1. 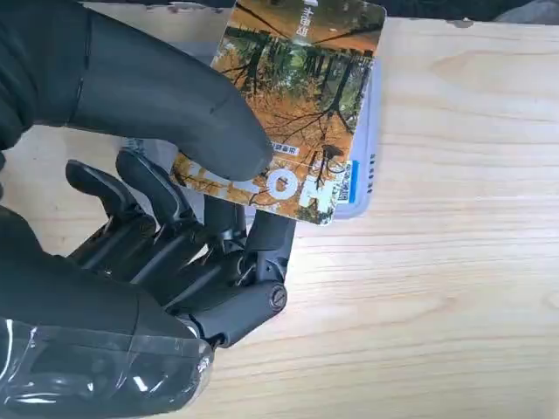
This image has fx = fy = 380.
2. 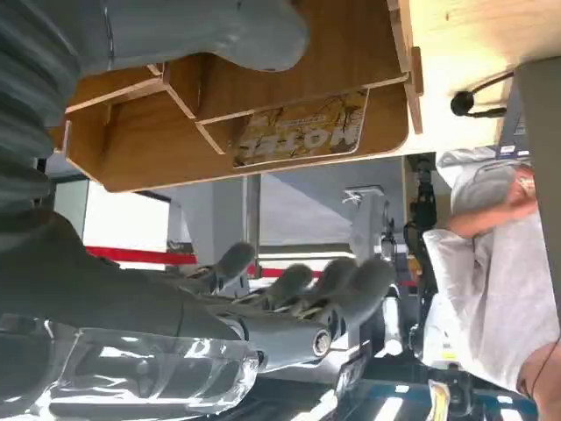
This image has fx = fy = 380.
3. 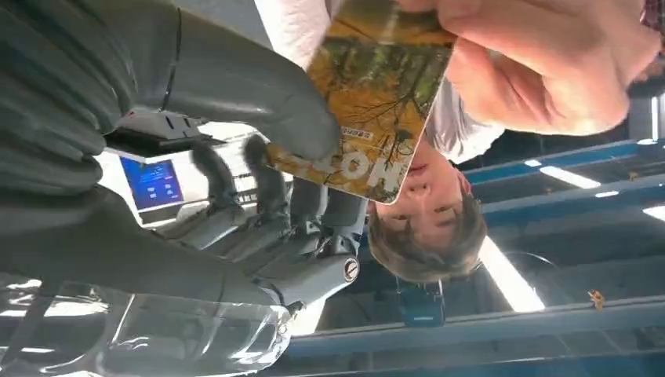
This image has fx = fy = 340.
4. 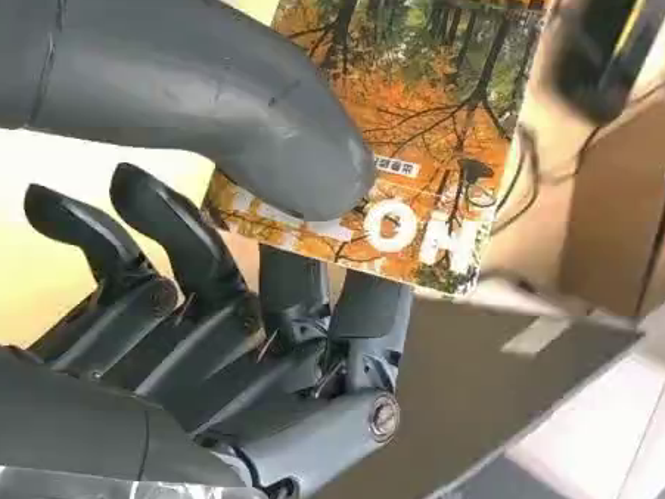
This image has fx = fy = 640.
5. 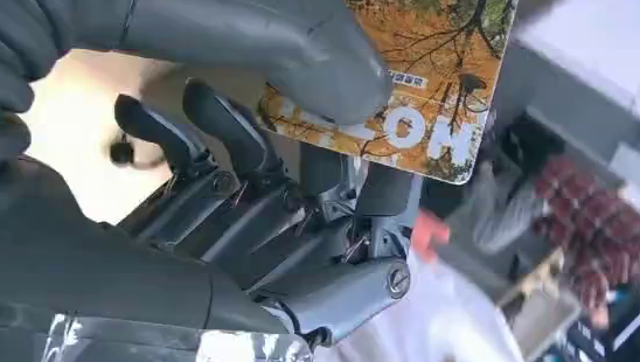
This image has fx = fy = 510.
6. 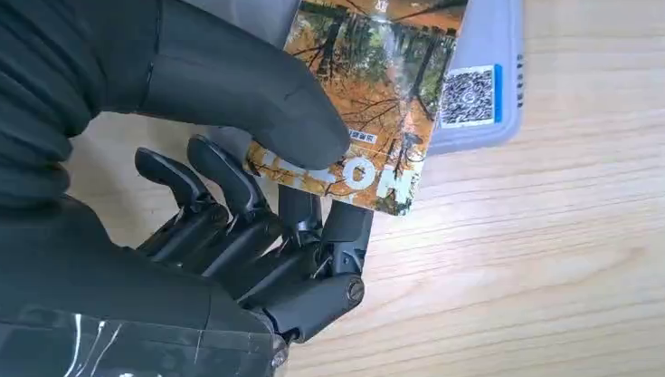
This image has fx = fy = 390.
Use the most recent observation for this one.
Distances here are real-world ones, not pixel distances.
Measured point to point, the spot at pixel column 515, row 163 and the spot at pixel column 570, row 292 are 3.4 inches apart.
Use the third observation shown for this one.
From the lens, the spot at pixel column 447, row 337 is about 97.3 inches away.
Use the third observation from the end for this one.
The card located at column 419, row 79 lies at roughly 5.0 inches from the camera.
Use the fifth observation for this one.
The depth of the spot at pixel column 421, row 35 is 4.9 inches.
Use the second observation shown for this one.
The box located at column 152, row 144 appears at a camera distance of 9.2 inches.
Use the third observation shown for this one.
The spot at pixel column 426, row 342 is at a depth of 98.9 inches.
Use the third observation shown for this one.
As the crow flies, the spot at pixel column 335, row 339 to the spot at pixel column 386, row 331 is 16.7 inches.
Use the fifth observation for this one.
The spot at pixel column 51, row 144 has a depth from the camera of 17.3 inches.
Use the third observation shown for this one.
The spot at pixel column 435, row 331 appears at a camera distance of 97.7 inches.
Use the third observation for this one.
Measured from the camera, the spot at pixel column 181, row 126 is 49.8 inches away.
